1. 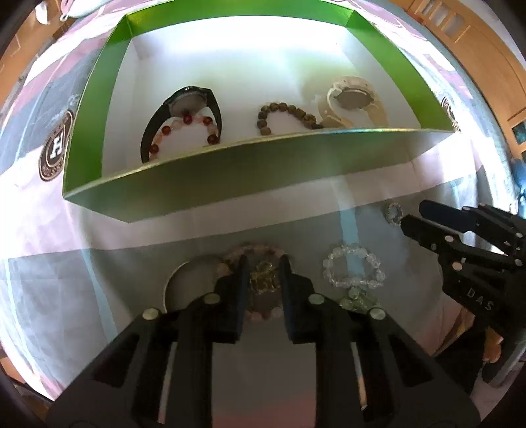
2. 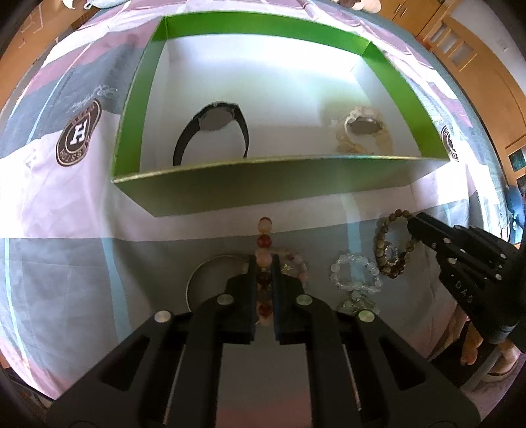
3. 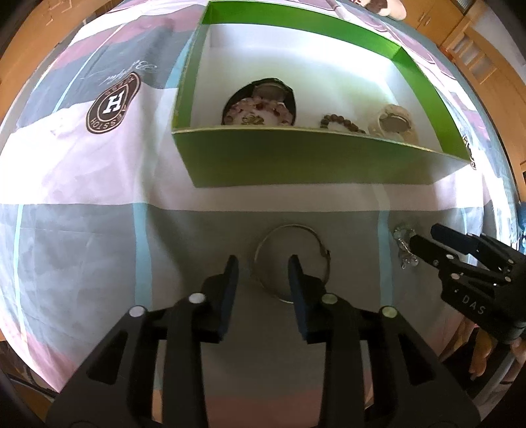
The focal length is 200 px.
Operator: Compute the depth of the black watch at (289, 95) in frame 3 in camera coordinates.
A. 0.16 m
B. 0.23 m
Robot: A.
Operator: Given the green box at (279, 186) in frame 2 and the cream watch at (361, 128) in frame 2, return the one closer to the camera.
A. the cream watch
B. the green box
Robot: B.
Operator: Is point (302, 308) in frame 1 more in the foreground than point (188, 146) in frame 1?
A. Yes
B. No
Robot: A.
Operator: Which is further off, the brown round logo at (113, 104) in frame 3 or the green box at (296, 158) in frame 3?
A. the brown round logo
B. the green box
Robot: A.
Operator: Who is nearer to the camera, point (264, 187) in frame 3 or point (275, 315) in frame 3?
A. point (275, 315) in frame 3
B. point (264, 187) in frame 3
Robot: A.
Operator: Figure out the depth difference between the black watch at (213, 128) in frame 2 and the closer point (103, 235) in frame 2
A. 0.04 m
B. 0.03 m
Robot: A.
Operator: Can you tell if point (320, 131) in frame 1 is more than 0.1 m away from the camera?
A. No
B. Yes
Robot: A.
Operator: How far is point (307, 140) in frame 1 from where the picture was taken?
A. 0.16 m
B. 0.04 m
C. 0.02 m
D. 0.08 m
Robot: D.
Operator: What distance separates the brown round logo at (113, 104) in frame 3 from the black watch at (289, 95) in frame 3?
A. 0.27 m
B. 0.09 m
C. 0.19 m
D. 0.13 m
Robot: C.
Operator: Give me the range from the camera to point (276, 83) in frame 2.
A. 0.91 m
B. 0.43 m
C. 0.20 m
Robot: C.
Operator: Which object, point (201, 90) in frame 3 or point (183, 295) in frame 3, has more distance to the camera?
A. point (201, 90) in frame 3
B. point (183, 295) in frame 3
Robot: A.
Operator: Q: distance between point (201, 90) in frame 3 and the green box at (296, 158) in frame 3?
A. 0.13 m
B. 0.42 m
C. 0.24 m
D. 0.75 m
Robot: A.
